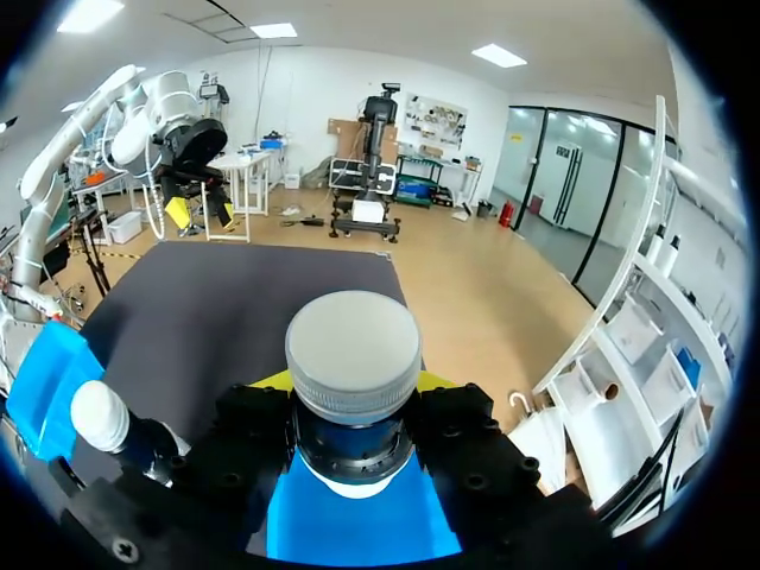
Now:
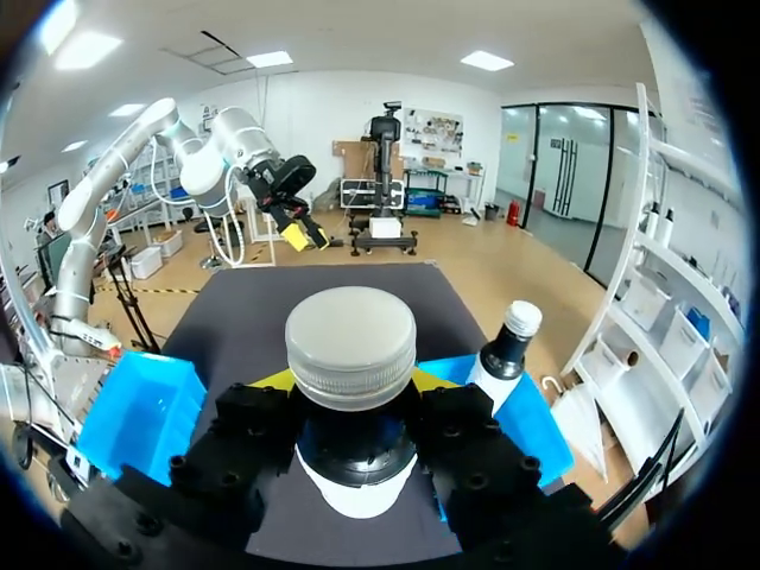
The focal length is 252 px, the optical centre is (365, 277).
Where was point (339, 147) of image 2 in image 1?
[334, 125]
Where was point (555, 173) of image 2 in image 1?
[557, 181]
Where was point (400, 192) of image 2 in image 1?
[391, 178]
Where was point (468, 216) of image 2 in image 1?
[459, 210]
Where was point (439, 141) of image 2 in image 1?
[440, 131]
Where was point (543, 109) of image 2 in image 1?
[552, 114]
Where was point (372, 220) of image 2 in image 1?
[355, 202]
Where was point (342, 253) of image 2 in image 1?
[321, 233]
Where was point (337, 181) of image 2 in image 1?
[329, 159]
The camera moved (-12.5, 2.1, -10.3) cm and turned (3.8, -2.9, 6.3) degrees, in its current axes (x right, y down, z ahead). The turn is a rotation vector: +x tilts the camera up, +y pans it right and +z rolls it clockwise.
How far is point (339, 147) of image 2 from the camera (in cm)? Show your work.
Match in image 1: (334, 125)
Lens distortion: too large to triangulate
Depth ~ 366.7 cm
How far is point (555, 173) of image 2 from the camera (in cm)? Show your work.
Match in image 1: (557, 181)
Lens distortion: too large to triangulate
Depth ~ 279.5 cm
